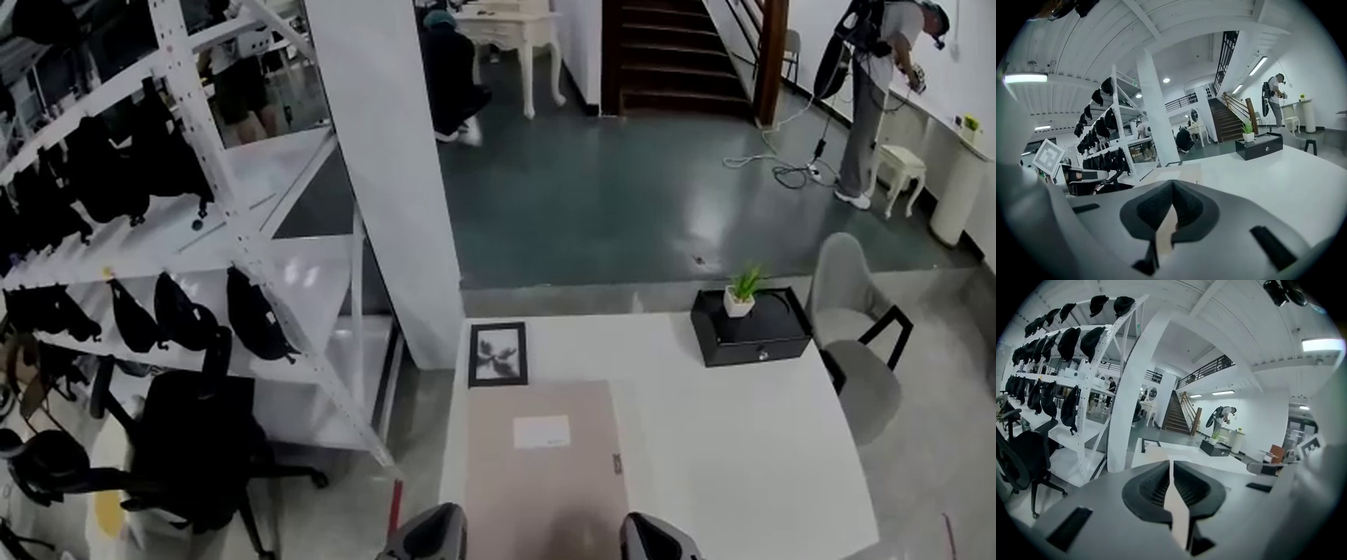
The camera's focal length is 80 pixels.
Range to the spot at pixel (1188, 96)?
It's about 5.87 m away.
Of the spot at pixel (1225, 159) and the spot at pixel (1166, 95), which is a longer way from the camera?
Looks like the spot at pixel (1166, 95).
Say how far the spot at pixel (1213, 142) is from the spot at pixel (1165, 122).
About 2.44 m.
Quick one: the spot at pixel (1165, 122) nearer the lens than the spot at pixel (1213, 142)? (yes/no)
Yes
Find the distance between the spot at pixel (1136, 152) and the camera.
Looks like 4.46 m.
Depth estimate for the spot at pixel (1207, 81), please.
I'd estimate 5.26 m.
